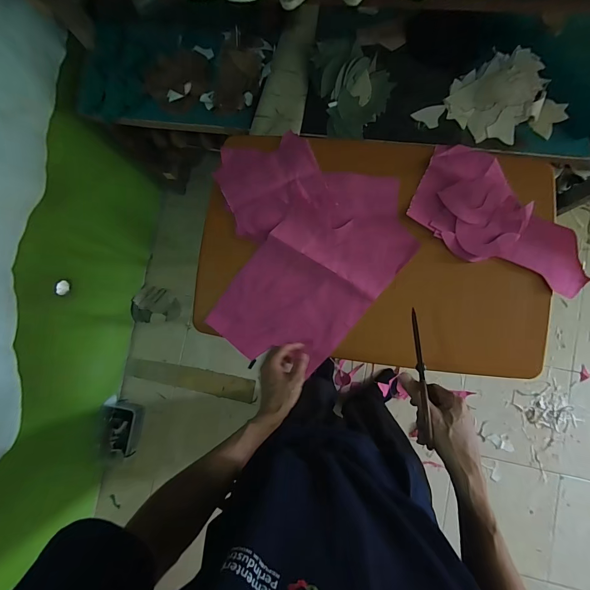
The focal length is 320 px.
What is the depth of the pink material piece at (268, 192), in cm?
73.4
